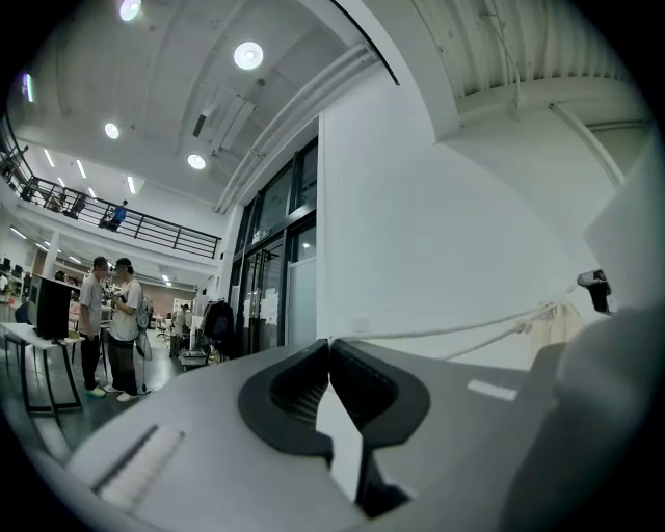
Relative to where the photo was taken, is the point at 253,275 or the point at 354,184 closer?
the point at 354,184

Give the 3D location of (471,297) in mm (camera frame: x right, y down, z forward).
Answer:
(712, 177, 621)

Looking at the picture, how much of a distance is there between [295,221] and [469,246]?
2.212 metres

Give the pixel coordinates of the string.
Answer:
(456, 329)

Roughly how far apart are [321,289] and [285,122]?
3980 mm

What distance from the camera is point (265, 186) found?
4.543 metres

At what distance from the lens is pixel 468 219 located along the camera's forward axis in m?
0.700

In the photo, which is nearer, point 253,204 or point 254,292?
point 254,292

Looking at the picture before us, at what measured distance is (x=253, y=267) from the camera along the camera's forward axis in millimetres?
3344

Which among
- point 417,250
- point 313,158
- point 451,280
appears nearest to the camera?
point 451,280

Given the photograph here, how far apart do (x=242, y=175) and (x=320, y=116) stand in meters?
3.177

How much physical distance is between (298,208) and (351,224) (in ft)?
5.691

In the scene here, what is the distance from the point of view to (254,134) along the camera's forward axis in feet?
12.137

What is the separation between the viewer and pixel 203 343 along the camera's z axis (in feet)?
11.324

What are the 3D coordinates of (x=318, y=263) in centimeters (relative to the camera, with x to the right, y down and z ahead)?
(-9.3, 0.8, 137.7)

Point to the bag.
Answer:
(566,321)

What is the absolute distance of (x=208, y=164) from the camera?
13.427 feet

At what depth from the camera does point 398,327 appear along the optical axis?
2.738 feet

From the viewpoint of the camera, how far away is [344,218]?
1340 millimetres
